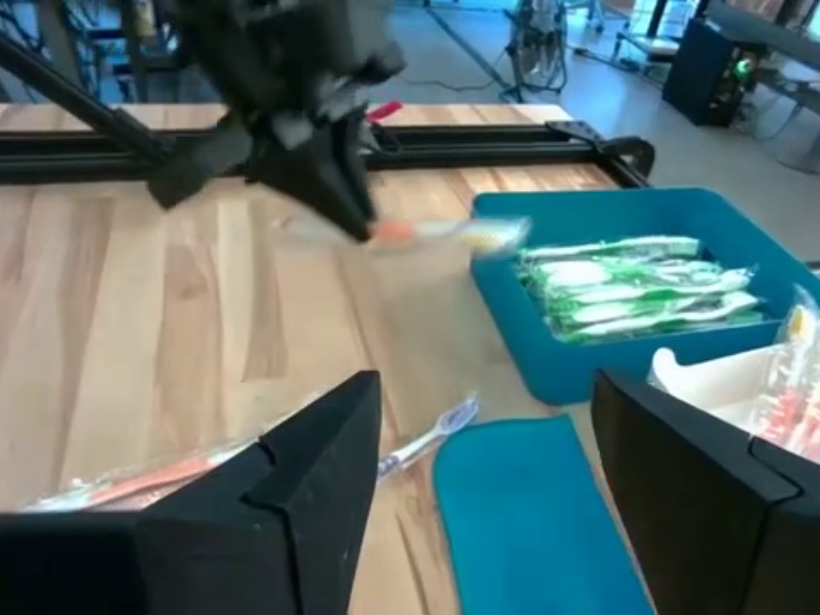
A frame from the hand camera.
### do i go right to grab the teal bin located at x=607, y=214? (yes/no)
Yes

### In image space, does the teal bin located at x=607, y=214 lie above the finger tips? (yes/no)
Yes

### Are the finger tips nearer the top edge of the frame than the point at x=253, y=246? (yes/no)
No

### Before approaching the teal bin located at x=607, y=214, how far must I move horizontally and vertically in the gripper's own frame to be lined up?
Right: 13.7 cm, down: 4.9 cm

